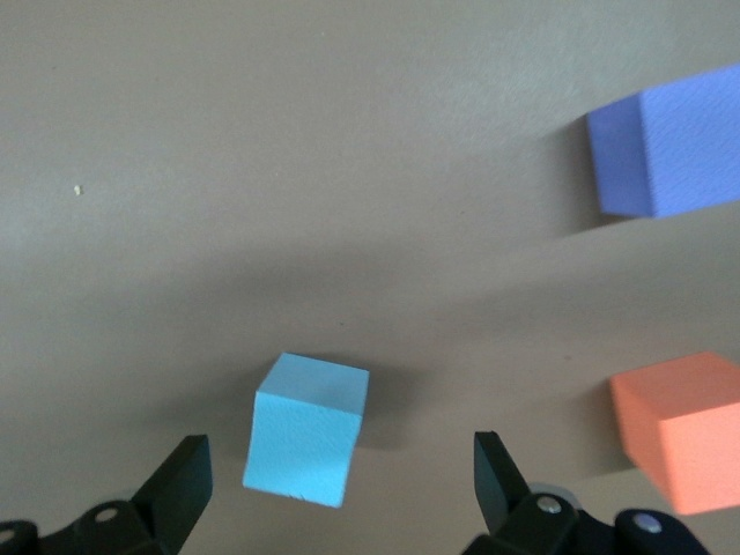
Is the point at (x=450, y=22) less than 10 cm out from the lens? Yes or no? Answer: no
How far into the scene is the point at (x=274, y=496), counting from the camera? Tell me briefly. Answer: 31.8 cm.
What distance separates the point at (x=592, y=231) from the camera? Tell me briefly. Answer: Maybe 26.7 cm.
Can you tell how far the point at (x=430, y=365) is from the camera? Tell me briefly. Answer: Looks like 29.2 cm.
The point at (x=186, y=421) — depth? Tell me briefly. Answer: Depth: 30.9 cm.
